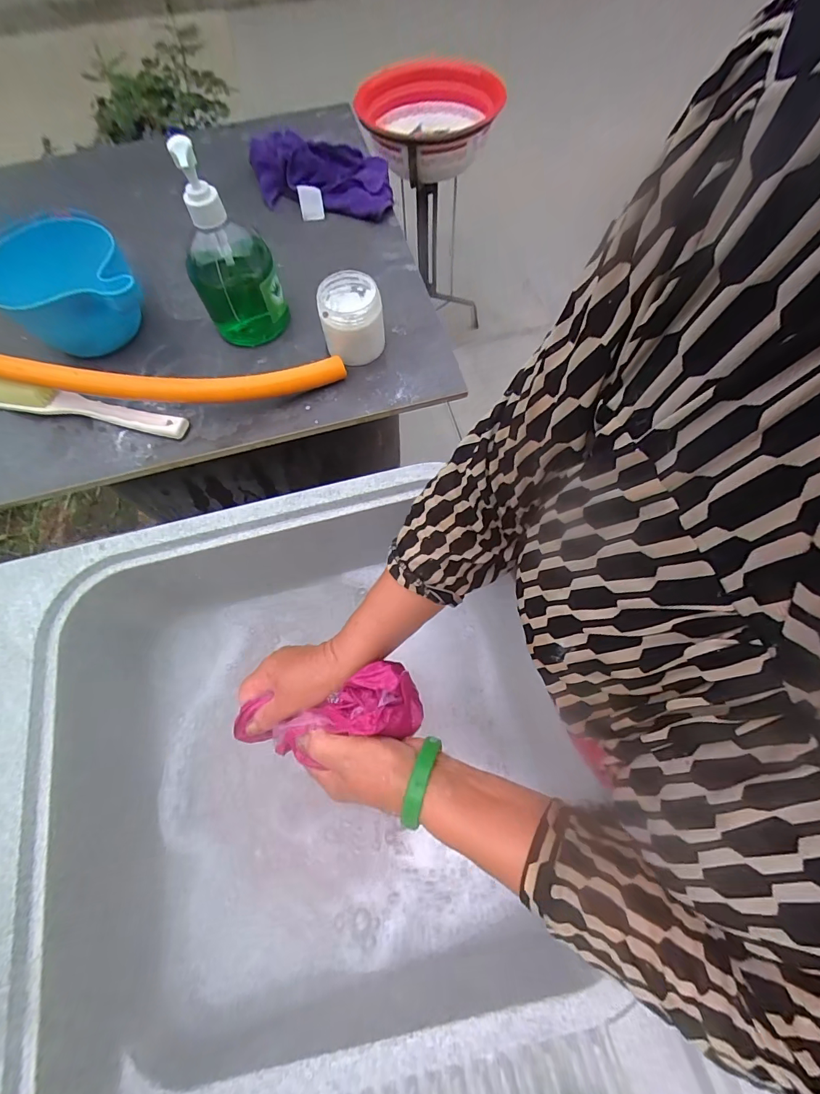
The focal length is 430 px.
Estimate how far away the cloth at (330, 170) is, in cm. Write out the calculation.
Edges: (249, 163), (390, 184)
Physical size ≈ 19.3 cm
Size in pixels = √((390 − 249)² + (184 − 163)²) = 143 px
Depth = focal length × physical size / size in pixels = 430 × 19.3 / 143 = 58.0 cm
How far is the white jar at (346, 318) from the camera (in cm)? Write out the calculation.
Edges: (343, 270), (362, 366)
Physical size ≈ 10.4 cm
Size in pixels = √((362 − 343)² + (366 − 270)²) = 98 px
Depth = focal length × physical size / size in pixels = 430 × 10.4 / 98 = 45.6 cm
